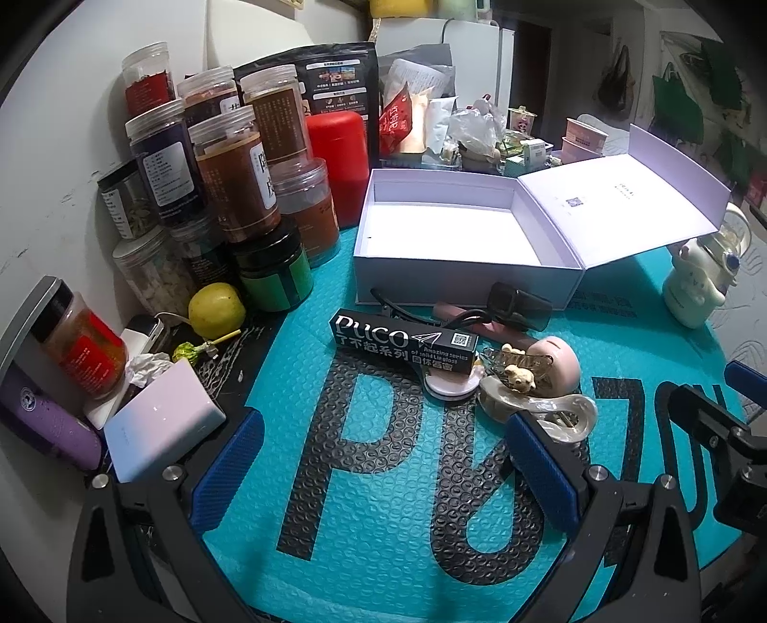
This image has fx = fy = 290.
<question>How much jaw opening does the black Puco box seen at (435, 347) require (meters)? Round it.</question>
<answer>around 0.03 meters</answer>
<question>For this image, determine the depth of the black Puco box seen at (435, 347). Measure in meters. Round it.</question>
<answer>around 0.21 meters</answer>
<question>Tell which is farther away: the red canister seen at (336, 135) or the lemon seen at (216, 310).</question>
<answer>the red canister</answer>
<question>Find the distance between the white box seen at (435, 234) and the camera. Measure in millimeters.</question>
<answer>around 360 millimeters</answer>
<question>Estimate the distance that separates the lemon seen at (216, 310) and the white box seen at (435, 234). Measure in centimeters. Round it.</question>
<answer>around 27 centimeters</answer>
